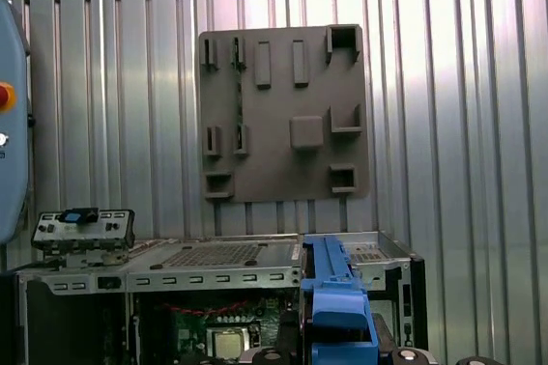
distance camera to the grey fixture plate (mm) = 473
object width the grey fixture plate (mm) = 202
